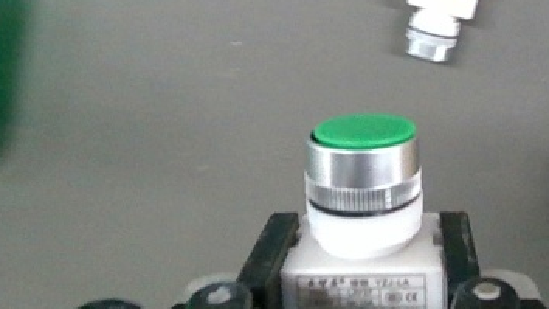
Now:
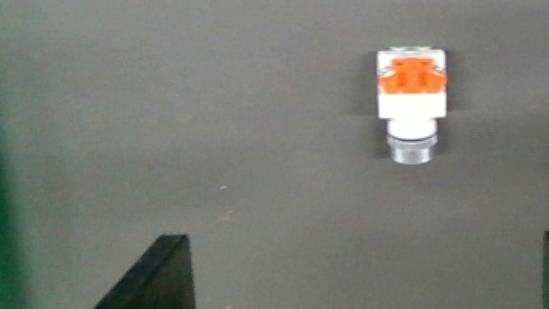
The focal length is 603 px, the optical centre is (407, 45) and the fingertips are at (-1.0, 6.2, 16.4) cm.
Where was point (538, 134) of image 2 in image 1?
out of view
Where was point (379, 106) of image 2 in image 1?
out of view
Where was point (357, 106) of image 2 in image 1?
out of view
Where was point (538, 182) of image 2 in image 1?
[536, 120]
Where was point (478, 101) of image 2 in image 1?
[502, 24]
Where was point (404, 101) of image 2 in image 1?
out of view
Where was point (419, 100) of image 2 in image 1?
out of view
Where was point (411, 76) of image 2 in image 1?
out of view
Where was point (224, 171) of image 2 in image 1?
[243, 27]
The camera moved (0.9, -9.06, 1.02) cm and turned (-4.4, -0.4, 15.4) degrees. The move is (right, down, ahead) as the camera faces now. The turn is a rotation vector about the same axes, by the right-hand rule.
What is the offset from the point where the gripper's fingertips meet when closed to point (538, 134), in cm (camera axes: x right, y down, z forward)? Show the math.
Same point in image 1: out of view, so can't triangulate
Depth ≈ 37.0 cm
Right of the camera = (x - centre x) * depth / focal length = (538 - 407) * 37.0 / 603 = 8.0 cm
Down from the camera = (y - centre y) * depth / focal length = (134 - 45) * 37.0 / 603 = 5.5 cm
From the fingertips = (right, down, depth) - fingertips = (8.0, 5.5, 37.0) - (-1.0, 6.2, 16.4) = (9.0, -0.7, 20.6) cm
Between the fingers? no
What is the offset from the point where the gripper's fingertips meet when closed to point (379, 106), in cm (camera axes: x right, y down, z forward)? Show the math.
Same point in image 1: out of view, so can't triangulate
Depth ≈ 33.3 cm
Right of the camera = (x - centre x) * depth / focal length = (379 - 407) * 33.3 / 603 = -1.5 cm
Down from the camera = (y - centre y) * depth / focal length = (106 - 45) * 33.3 / 603 = 3.4 cm
From the fingertips = (right, down, depth) - fingertips = (-1.5, 3.4, 33.3) - (-1.0, 6.2, 16.4) = (-0.5, -2.8, 16.9) cm
Between the fingers? no
